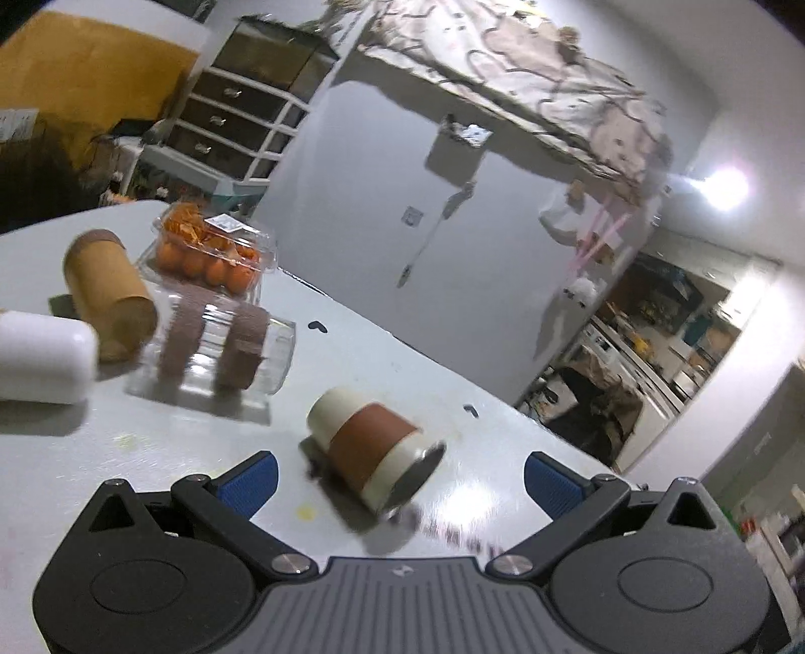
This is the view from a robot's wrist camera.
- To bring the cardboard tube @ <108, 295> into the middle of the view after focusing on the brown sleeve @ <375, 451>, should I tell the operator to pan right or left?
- Left.
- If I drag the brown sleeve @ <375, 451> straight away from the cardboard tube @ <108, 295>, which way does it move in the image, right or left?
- Right.
